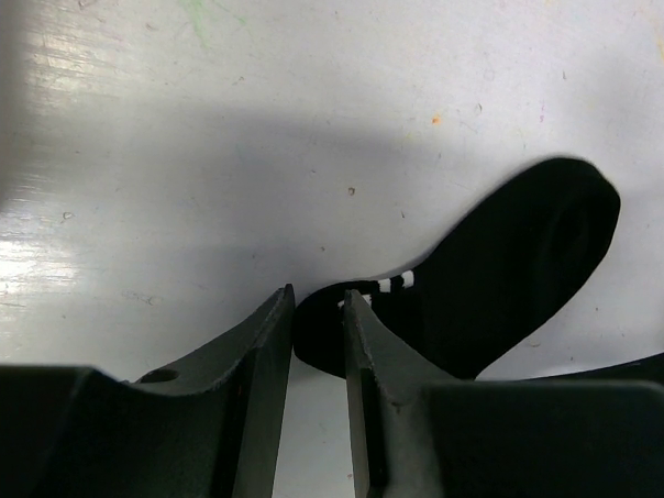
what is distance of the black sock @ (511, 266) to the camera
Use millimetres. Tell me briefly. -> The black sock @ (511, 266) lies at roughly 194 mm from the camera.
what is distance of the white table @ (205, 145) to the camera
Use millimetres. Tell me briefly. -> The white table @ (205, 145) lies at roughly 128 mm from the camera.
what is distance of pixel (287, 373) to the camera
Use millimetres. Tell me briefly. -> Pixel (287, 373) lies at roughly 148 mm from the camera.
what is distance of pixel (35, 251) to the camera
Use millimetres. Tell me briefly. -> Pixel (35, 251) lies at roughly 116 mm from the camera.
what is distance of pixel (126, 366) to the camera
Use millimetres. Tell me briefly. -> Pixel (126, 366) lies at roughly 134 mm from the camera.
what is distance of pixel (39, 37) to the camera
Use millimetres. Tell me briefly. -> Pixel (39, 37) lies at roughly 105 mm from the camera.
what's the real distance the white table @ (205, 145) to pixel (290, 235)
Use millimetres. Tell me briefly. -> From the white table @ (205, 145) to pixel (290, 235) it is 41 mm.
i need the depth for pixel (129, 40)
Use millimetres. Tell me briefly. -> Along the camera's viewing axis, pixel (129, 40) is 113 mm out.
